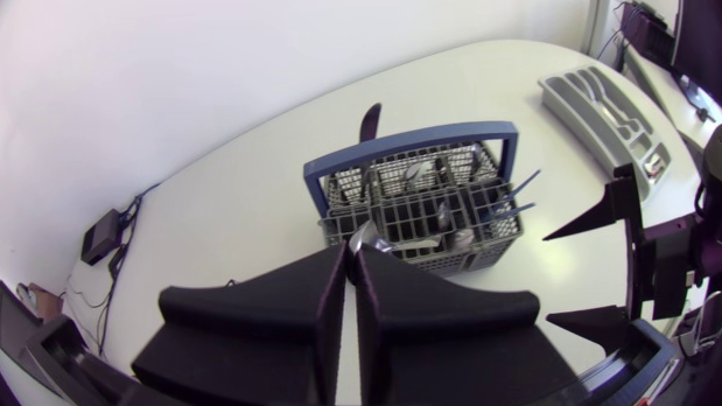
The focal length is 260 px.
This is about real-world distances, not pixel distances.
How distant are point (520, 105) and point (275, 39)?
0.57 metres

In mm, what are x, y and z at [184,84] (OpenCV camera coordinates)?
(-410, -269, 470)

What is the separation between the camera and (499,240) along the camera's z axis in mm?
256

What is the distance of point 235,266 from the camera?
0.44m

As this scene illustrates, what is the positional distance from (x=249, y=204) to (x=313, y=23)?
0.43 metres

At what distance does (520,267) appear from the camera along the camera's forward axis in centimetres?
33.5

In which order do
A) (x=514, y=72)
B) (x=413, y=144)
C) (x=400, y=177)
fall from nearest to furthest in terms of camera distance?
(x=413, y=144), (x=400, y=177), (x=514, y=72)

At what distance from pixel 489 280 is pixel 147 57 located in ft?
2.56

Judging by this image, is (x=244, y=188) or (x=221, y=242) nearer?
(x=221, y=242)

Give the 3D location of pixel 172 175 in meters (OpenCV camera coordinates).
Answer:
(-0.557, -0.071, 0.635)

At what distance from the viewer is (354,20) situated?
0.52 meters

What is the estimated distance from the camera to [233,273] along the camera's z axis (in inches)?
16.99

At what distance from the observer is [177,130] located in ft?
1.79

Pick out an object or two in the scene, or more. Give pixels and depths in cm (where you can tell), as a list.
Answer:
- basket (414,215): 29.0 cm
- handle (361,240)

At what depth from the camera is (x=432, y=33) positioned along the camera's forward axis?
609mm

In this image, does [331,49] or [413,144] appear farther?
[331,49]

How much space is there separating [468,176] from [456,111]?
10.69 inches

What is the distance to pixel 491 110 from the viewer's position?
19.53 inches
